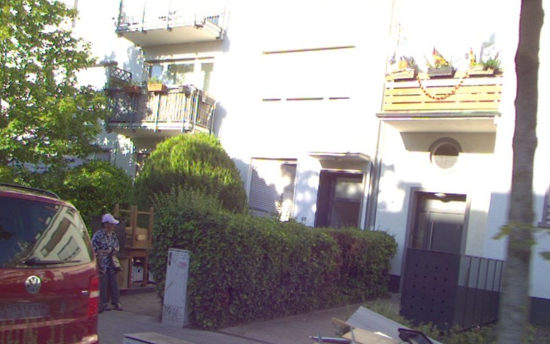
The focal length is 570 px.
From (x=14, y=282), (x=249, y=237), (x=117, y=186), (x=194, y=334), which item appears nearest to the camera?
(x=14, y=282)

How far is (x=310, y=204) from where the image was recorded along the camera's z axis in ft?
51.7

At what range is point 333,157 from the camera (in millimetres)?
14880

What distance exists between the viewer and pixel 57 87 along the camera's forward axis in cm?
1633

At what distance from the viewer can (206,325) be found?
7.89 meters

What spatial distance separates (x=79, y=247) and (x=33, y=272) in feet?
1.61

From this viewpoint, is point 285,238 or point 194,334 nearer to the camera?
point 194,334

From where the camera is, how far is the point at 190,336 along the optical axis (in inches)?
294

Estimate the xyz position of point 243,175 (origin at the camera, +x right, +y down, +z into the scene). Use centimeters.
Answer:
(-93, 13, 1702)

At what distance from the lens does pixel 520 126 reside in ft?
6.99

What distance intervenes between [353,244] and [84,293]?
803cm

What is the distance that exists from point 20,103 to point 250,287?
9.86 m

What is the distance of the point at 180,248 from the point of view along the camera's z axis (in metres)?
8.17

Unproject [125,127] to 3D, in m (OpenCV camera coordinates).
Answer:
(-4.67, -1.30, 18.15)

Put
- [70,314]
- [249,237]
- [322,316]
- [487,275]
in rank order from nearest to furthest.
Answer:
[70,314] < [249,237] < [322,316] < [487,275]

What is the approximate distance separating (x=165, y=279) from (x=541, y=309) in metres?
6.79

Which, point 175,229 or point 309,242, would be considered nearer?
point 175,229

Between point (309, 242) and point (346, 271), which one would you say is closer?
point (309, 242)

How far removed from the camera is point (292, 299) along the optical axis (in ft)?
31.4

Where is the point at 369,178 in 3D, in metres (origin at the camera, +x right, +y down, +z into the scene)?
(2.49, 0.18, 14.92)

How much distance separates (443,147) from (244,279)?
8.72 m

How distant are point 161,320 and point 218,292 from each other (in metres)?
1.11

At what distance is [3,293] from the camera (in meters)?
3.69
